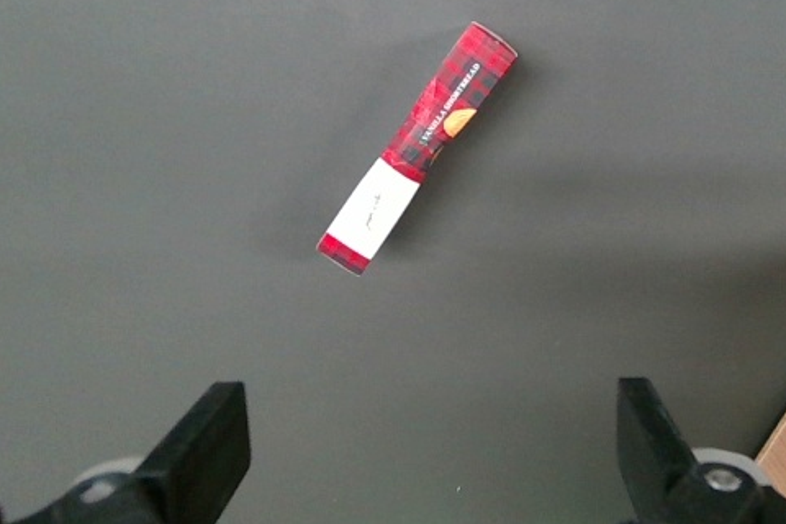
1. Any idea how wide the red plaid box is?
3.5 centimeters
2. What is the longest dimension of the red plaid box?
21.5 centimeters
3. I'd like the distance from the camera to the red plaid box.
46.7 centimeters
